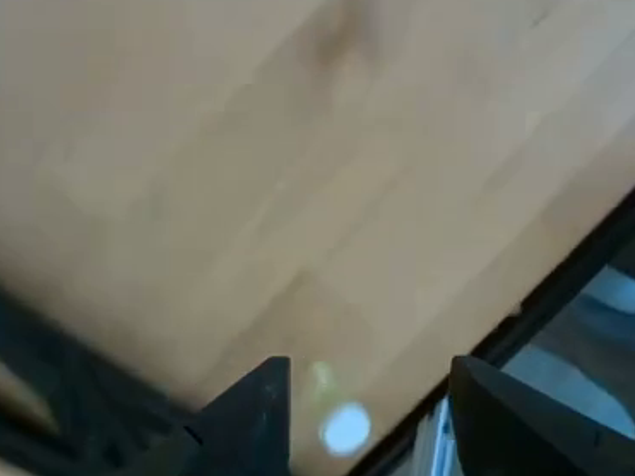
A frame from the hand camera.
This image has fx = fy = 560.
1. How far is it from the fingertips to the tiny bottle at pixel (344, 427) in millimeters? Roughly is fine.
286 mm
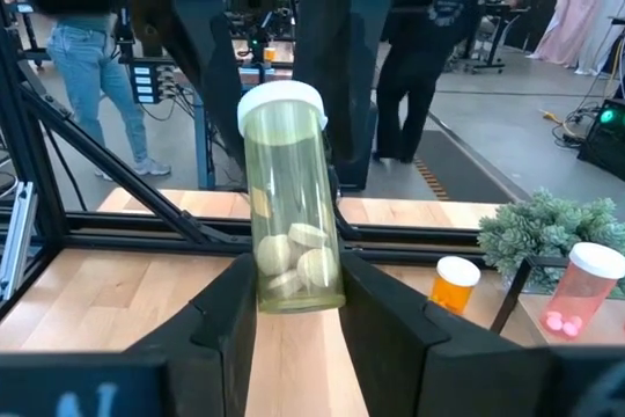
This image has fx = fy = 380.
2. How far is it from the fingertips to the pink bottle at pixel (581, 289) in millimeters? Roughly is fine.
220 mm
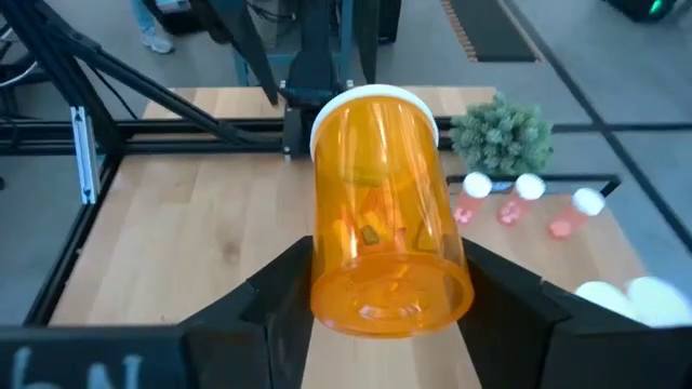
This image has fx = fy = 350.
3. How far is it from the fingertips to the large orange bottle in millimeters? Roughly is fine.
26 mm
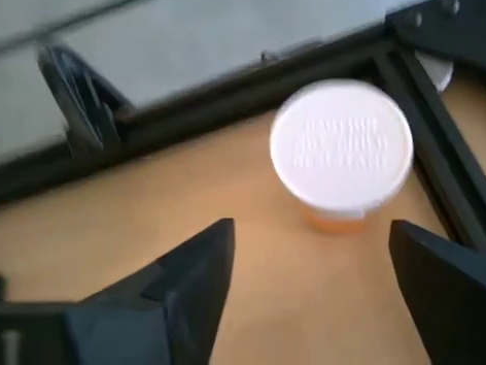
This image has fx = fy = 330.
4. How far is it from the fingertips to the orange bottle in millimeters? Roughly is fine.
28 mm
